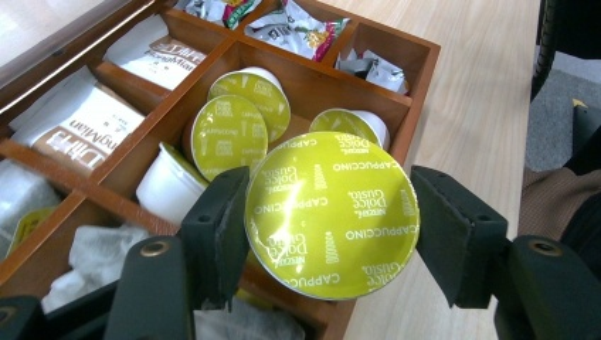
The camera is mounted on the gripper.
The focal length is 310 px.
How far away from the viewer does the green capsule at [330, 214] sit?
3.1 in
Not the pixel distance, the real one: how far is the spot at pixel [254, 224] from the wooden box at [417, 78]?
7.1 in
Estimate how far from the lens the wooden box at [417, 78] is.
8.4 in
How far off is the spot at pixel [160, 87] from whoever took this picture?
7.0 in
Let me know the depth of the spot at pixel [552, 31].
9.3 in
